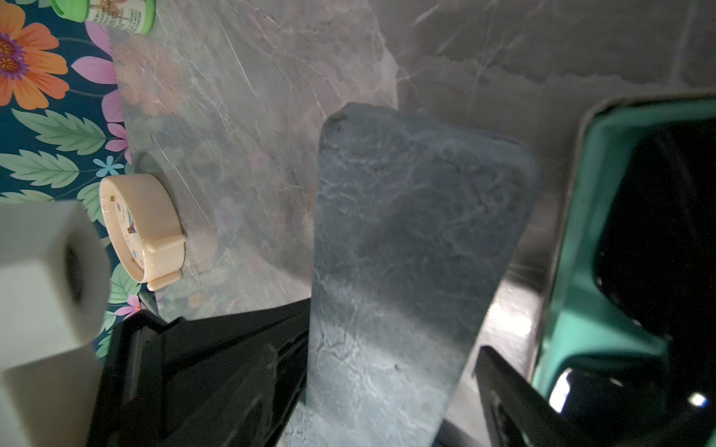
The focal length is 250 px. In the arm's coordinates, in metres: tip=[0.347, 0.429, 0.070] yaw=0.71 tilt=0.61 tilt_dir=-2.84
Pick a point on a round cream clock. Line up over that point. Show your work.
Round cream clock: at (143, 228)
Going straight down, the gripper lands at: (366, 362)
Offset right in the image ≈ -0.294 m
Offset up in the image ≈ 0.000 m
Image right, in the arm's axes = (cos(yaw), sin(yaw)) = (cos(0.71), sin(0.71)) = (0.758, 0.652)
Image up, in the arm's axes = (-sin(yaw), cos(yaw)) = (-0.652, 0.758)
Move = offset right * image right + offset up * image up = -0.294 * (0.758, 0.652) + 0.000 * (-0.652, 0.758) = (-0.223, -0.192) m
Target = tip + move = (0.347, 0.429) + (-0.223, -0.192) = (0.124, 0.237) m
Length of the move = sqrt((-0.223)^2 + (-0.192)^2) = 0.294 m
Lined up already (within 0.02 m)? 0.294 >= 0.02, so no
